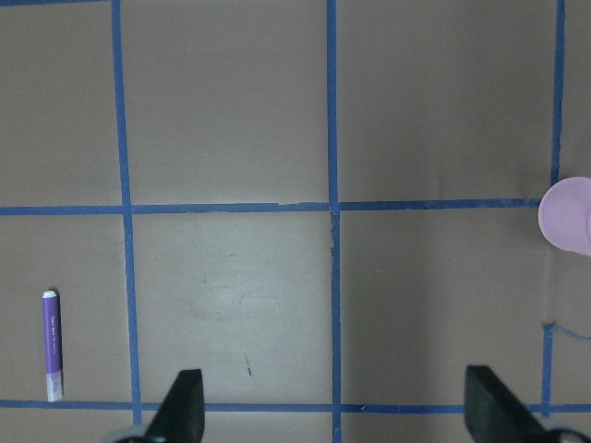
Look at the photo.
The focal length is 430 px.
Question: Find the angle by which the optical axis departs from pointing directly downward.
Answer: 8 deg

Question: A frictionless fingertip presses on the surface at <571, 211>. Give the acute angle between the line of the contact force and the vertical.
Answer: 85 deg

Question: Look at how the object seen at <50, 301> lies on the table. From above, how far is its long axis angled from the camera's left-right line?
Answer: 89 deg

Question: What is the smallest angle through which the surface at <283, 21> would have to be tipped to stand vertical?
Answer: 90 deg

